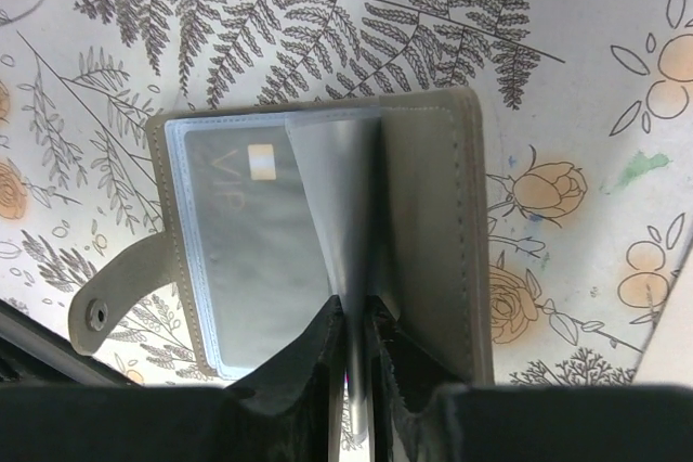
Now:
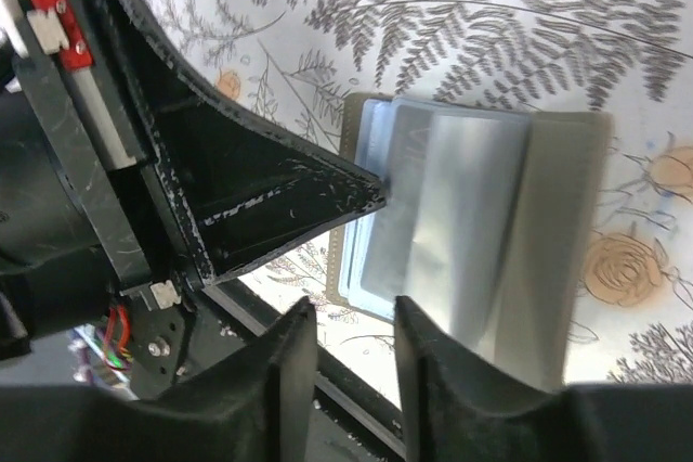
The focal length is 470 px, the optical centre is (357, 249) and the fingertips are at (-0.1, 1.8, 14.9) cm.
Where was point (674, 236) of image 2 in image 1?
[545, 265]
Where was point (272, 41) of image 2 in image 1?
[37, 35]
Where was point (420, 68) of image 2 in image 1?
[233, 71]
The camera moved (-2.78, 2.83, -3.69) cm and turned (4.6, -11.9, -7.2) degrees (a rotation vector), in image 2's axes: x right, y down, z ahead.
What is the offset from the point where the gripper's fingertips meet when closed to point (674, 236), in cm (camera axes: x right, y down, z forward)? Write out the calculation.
Match in image 1: (545, 265)
Lens distortion: small
Corrected for the turn = (545, 265) rotated by (-4.6, 11.9, 7.2) degrees = (666, 340)
Disparity in y = 340 - 236 = 104 px
Pixels from centre = 340 - 249 = 91 px
Depth = (focal length · move down - pixels from centre · move ahead) / disparity = (470 · 2.83 - 91 · (-3.69)) / 104 = (1330.1 - (-335.79)) / 104 = 1665.89 / 104 = 16.0 cm
Right of the camera = (x - centre x) · depth / focal length = (674 - 357) · 16.0 / 470 = 10.8 cm
Down from the camera = (y - centre y) · depth / focal length = (236 - 249) · 16.0 / 470 = -0.4 cm
Offset = (right, down, depth) - fingertips = (10.8, -0.4, 16.0) - (-0.1, 1.8, 14.9) = (10.9, -2.2, 1.1) cm
Is that point where the fingertips would close? no
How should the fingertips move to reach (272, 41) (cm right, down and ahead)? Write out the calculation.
Match in image 1: (37, 35)
Lens distortion: small
Corrected for the turn = (37, 35) rotated by (-4.6, 11.9, 7.2) degrees = (193, 70)
Disparity in x = 193 - 272 = -79 px
Pixels from centre = 193 - 357 = -164 px
Depth = (focal length · move right - pixels from centre · move ahead) / disparity = (470 · (-2.78) - (-164) · (-3.69)) / (-79) = (-1306.6 - 605.16) / (-79) = -1911.76 / (-79) = 24.2 cm
Right of the camera = (x - centre x) · depth / focal length = (272 - 357) · 24.2 / 470 = -4.4 cm
Down from the camera = (y - centre y) · depth / focal length = (41 - 249) · 24.2 / 470 = -10.7 cm
Offset = (right, down, depth) - fingertips = (-4.4, -10.7, 24.2) - (-0.1, 1.8, 14.9) = (-4.3, -12.5, 9.3) cm
Is that point where the fingertips would close? no
